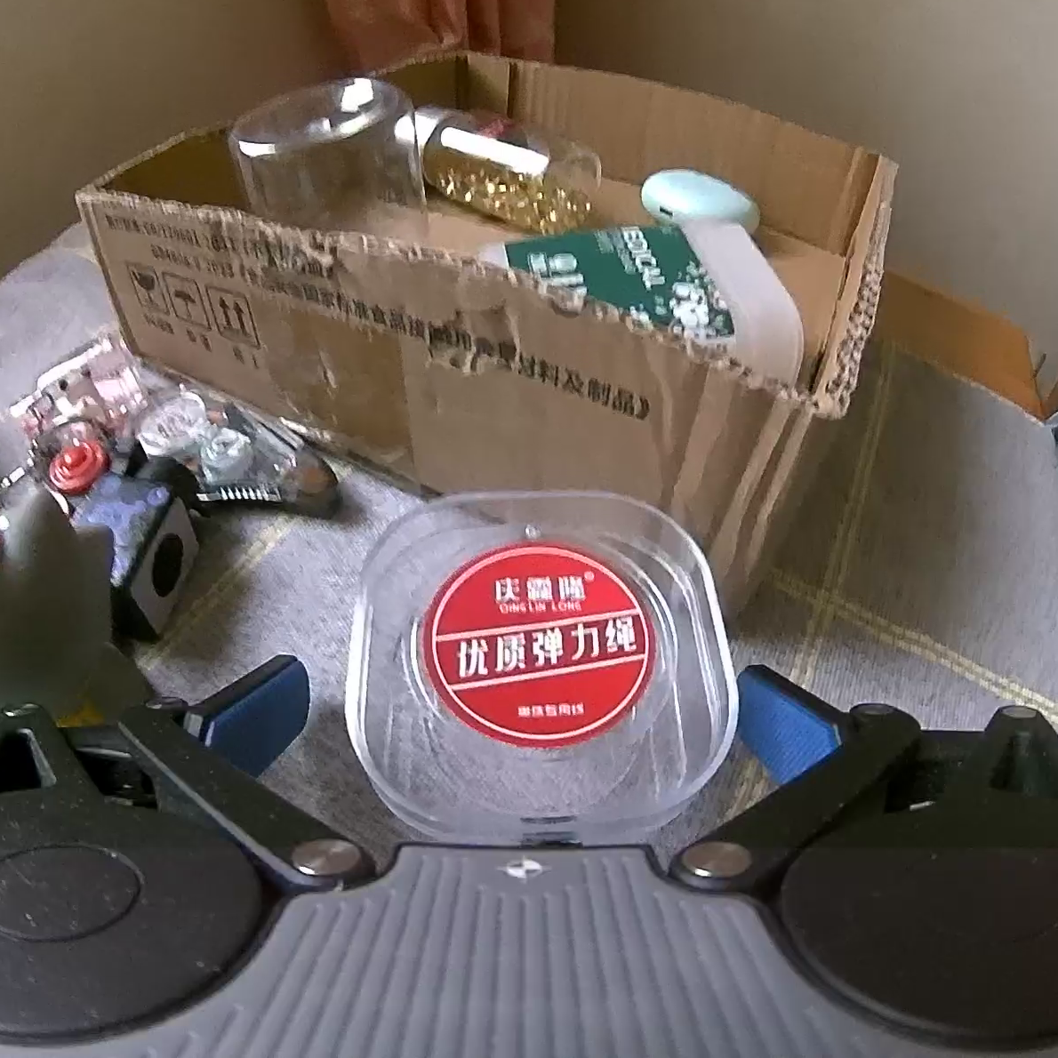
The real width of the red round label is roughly 4 centimeters.
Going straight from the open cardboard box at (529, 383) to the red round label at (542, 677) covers 6 centimeters.
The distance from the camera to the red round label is 12 centimeters.
